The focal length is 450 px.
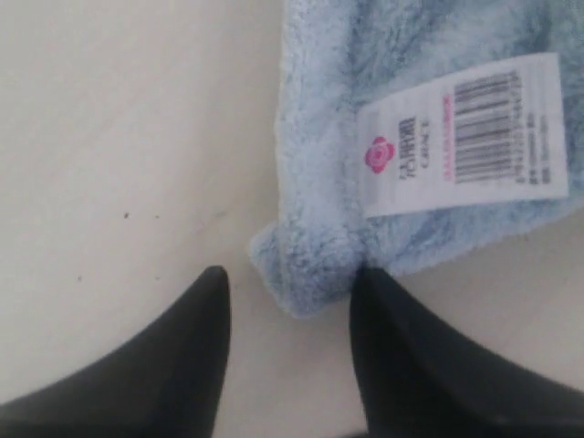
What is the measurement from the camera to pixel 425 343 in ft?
0.25

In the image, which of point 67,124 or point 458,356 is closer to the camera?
point 458,356

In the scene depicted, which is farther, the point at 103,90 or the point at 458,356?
the point at 103,90

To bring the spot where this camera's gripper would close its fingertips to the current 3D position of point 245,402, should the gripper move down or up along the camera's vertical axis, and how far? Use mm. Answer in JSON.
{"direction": "down", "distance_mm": 30}

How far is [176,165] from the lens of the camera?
0.432ft

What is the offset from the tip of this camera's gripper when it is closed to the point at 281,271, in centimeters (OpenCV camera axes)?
(-0.4, -1.2, 0.5)

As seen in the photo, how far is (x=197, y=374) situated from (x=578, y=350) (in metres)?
0.11

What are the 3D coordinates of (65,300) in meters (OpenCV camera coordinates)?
(-0.069, 0.031, 0.138)

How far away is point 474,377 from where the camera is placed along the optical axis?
6.5 centimetres

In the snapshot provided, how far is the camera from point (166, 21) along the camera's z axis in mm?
130

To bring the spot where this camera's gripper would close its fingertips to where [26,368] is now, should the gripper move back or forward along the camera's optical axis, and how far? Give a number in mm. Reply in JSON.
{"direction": "forward", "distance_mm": 23}

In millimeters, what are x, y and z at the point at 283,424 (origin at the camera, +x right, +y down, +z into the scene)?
(-2, 69, 137)

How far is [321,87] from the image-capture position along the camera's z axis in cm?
12.1

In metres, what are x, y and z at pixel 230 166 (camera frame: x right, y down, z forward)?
(-0.017, -0.009, 0.131)

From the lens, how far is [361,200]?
0.12m

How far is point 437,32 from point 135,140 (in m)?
0.09

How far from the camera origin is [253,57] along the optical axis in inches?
5.02

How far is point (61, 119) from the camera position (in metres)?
0.13

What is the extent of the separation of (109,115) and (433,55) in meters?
0.09

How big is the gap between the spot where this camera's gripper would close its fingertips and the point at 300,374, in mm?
26

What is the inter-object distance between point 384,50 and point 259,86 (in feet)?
0.12

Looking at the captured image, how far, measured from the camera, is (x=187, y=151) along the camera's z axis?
0.430 feet

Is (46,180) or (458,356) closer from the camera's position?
(458,356)

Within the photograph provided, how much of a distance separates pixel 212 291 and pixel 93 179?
60 mm

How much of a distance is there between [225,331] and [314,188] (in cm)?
4.2
